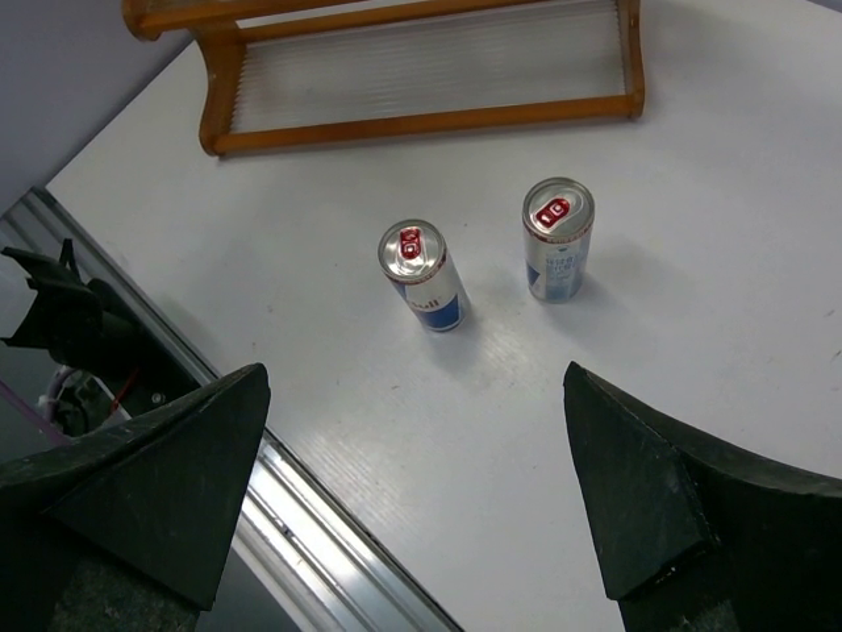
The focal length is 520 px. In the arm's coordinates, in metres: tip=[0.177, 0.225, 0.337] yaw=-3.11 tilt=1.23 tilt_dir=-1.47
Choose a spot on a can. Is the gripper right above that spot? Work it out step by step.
Can: at (416, 262)
Where the gripper would land: (509, 461)
Error right in the image ≈ -0.051 m
Error up in the image ≈ 0.134 m
Image right, in the arm's axes = (cos(yaw), sin(yaw)) = (cos(-3.11), sin(-3.11)) = (-1.000, -0.032)
Image up, in the arm's axes = (-sin(yaw), cos(yaw)) = (0.032, -1.000)
Move = error right × image right + error up × image up = -0.051 × (-1.000, -0.032) + 0.134 × (0.032, -1.000) = (0.055, -0.132) m
New position = tip + move = (0.177, 0.225) + (0.055, -0.132) = (0.232, 0.093) m
Distance to move = √(0.055² + (-0.132)²) = 0.143 m
Lined up (within 0.02 m)? 0.143 ≥ 0.02, so no
